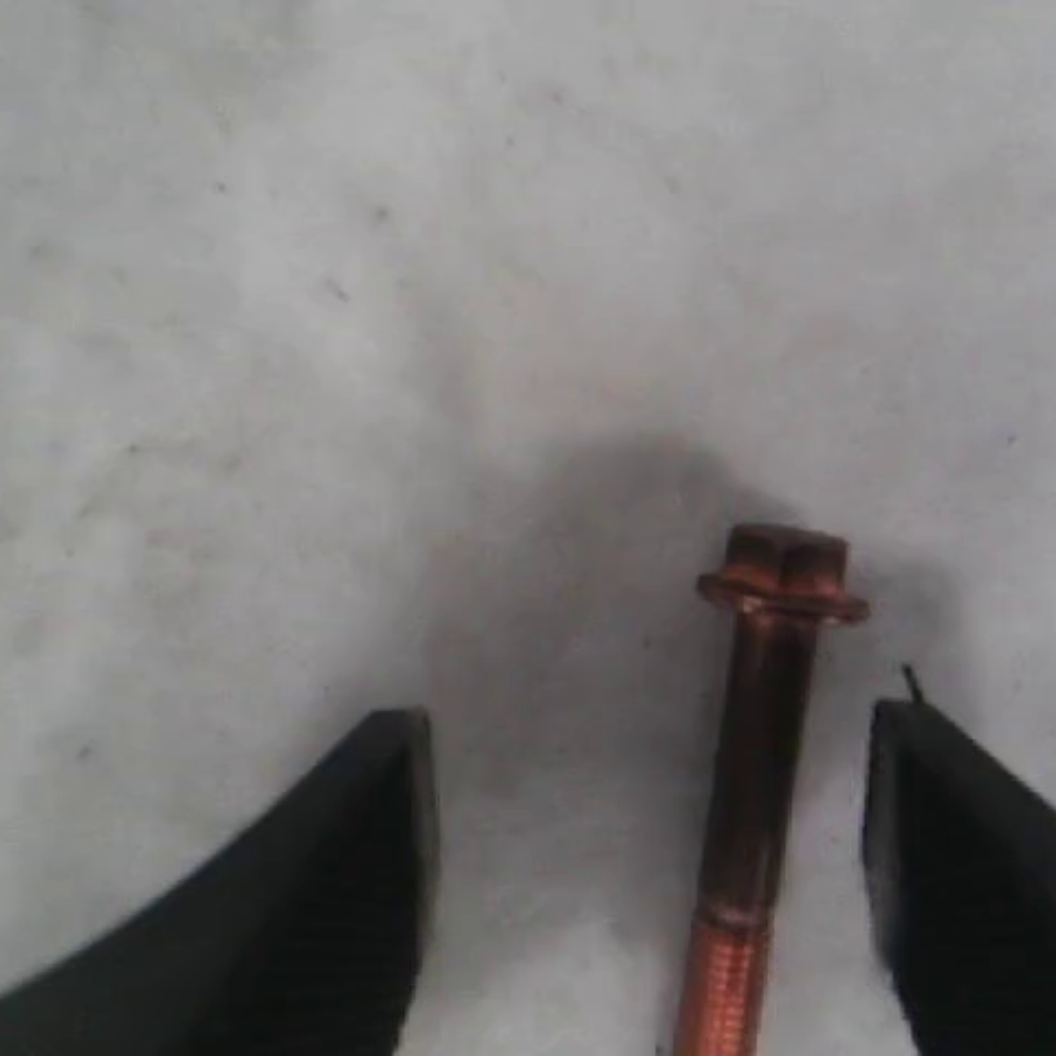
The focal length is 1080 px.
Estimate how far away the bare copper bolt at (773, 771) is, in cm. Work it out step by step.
Actual span ≈ 5.6 cm
Opposite edges: (762, 1000), (786, 527)
Span in pixels = √((786 − 762)² + (1000 − 527)²) = 474 px
Distance = focal length × actual span ÷ span in pixels = 1080 × 5.6 ÷ 474 = 12.8 cm
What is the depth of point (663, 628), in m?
0.137
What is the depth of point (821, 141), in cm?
14.1
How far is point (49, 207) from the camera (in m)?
0.128
